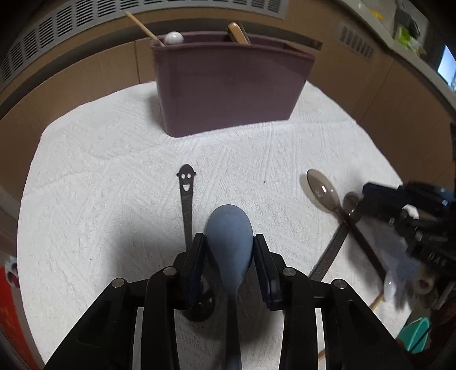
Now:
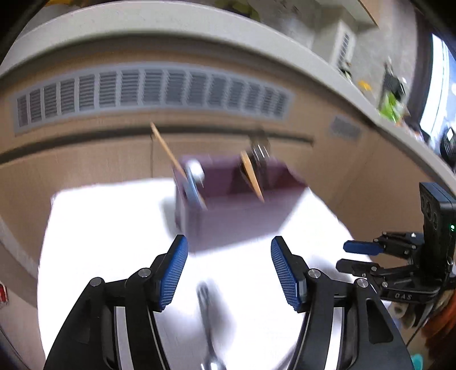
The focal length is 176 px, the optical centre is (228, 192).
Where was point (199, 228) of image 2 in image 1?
[177, 88]
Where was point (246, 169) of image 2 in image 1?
[236, 39]
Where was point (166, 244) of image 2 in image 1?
[148, 133]
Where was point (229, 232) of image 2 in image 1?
[219, 98]
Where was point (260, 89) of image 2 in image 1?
out of view
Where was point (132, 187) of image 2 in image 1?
[117, 95]
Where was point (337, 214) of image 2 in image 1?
hidden
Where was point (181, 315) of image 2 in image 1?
[156, 211]
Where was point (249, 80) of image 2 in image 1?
out of view
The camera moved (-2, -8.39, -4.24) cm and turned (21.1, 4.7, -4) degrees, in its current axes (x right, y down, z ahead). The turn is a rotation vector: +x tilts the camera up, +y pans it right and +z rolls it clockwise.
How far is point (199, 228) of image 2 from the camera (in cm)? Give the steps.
Same point in image 1: (177, 88)
Lens distortion: too large to triangulate
Estimated depth ≈ 19.4 cm
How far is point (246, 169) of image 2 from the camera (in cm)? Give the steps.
Same point in image 1: (236, 39)
Lens distortion: too large to triangulate
Estimated depth ≈ 24.8 cm
